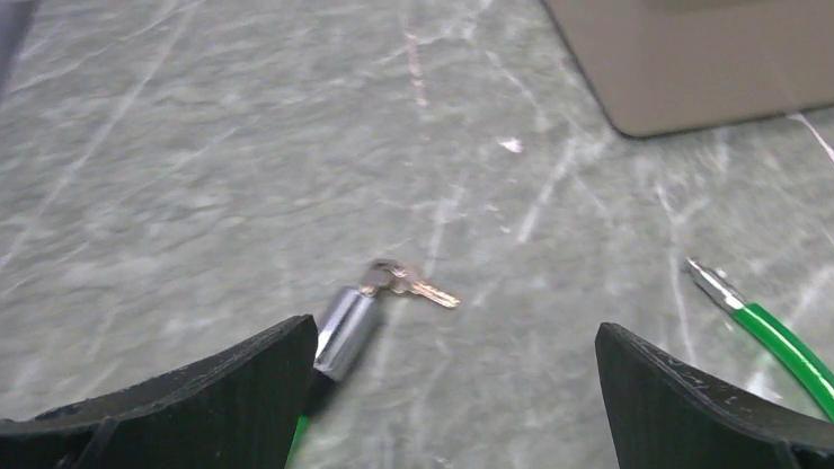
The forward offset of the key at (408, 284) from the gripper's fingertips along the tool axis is 3 in.
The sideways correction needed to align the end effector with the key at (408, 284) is 1 in to the left.
